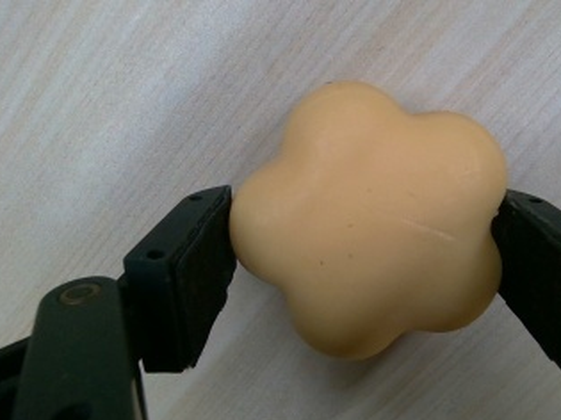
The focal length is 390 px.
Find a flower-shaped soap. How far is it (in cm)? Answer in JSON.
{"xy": [364, 212], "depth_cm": 7.5}
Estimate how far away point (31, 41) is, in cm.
10.9
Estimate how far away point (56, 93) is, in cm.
11.1
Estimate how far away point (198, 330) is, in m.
0.075
